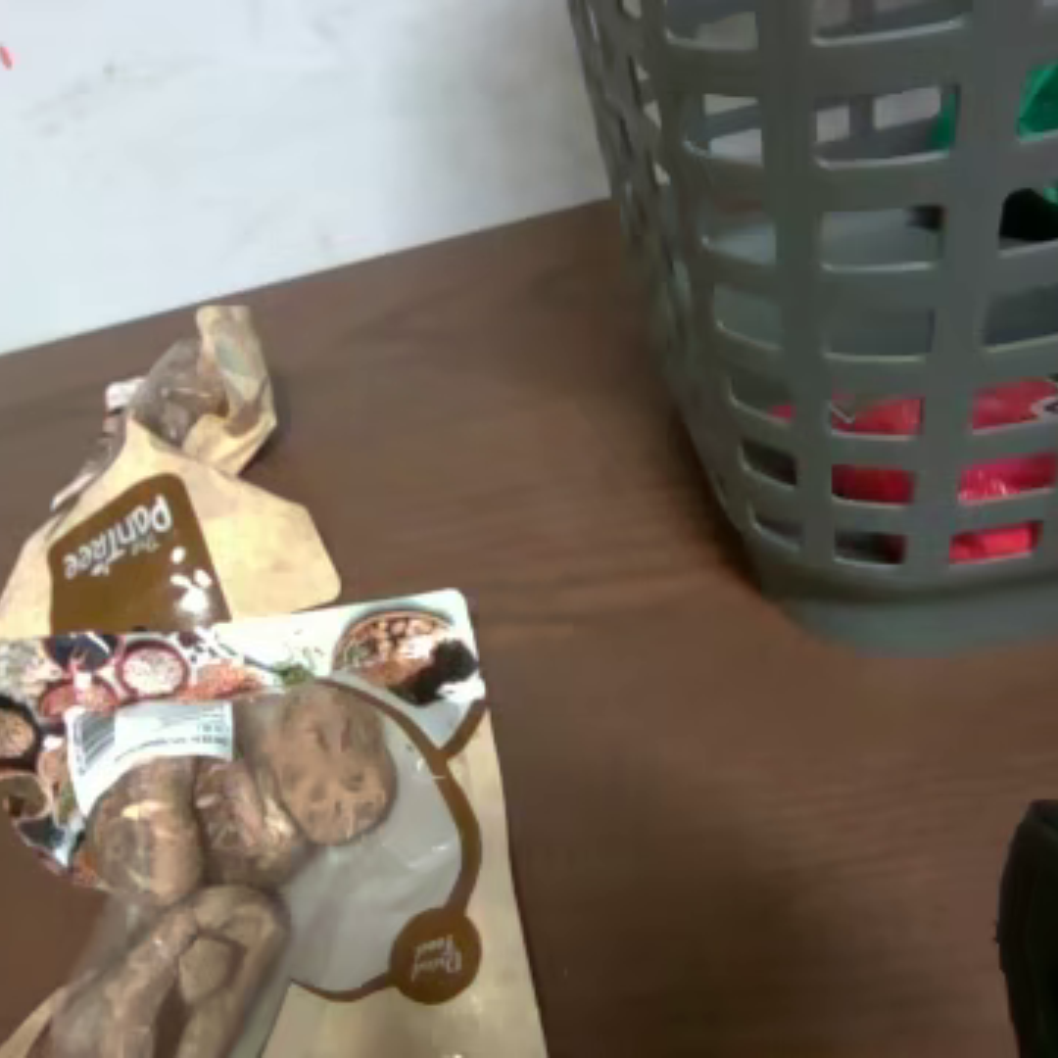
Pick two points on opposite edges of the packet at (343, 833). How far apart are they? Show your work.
Actual size ~ 12.7 cm
Endpoints: (48, 857), (505, 821)
Size in pixels = sqrt((505 - 48)**2 + (857 - 821)**2) = 458 px
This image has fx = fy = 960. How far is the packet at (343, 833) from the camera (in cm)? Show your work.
Distance = focal length * actual size / size in pixels = 960 * 12.7 / 458 = 26.6 cm
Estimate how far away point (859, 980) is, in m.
0.221
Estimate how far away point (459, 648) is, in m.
0.312
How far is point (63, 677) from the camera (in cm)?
28.5
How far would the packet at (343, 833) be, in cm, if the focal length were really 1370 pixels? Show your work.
Distance = focal length * actual size / size in pixels = 1370 * 12.7 / 458 = 38.0 cm
